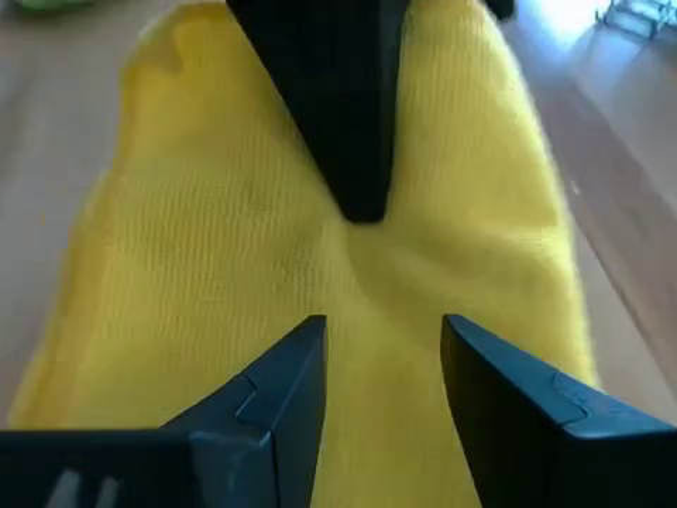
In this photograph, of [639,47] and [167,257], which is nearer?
[167,257]

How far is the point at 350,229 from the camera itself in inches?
5.48

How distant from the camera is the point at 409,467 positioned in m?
0.12

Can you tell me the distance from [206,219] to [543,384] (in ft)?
0.34

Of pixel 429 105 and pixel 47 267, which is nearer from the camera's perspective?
pixel 429 105

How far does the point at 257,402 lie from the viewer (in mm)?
65

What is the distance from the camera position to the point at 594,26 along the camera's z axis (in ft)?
0.92

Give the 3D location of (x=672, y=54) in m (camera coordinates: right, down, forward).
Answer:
(0.194, -0.116, 0.261)

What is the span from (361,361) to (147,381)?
0.06 metres

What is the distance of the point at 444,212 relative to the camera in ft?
0.43

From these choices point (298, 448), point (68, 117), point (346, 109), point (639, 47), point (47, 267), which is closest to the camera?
point (298, 448)

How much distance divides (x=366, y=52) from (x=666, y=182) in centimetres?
15.8

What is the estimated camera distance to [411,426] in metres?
0.12

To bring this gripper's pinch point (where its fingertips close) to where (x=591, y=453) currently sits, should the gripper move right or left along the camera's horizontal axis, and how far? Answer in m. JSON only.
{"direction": "right", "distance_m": 0.017}

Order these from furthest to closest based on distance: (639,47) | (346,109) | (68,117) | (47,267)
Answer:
1. (639,47)
2. (68,117)
3. (47,267)
4. (346,109)

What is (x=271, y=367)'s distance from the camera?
0.08m

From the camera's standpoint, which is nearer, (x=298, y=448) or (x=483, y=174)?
(x=298, y=448)

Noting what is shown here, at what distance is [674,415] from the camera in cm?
13.5

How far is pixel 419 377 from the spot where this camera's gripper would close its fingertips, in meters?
0.02

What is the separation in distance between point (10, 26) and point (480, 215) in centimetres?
28.0

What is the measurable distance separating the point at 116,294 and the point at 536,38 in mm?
265

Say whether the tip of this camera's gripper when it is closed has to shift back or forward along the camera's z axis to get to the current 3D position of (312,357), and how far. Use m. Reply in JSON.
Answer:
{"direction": "back", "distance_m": 0.027}

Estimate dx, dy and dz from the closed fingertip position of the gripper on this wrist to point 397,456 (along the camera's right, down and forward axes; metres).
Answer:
(0.003, 0.033, 0.008)

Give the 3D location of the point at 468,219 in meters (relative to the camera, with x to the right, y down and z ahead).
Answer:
(0.037, -0.010, 0.131)

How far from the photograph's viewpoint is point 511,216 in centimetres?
13.0

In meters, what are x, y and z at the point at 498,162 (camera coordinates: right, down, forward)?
(0.045, -0.026, 0.128)
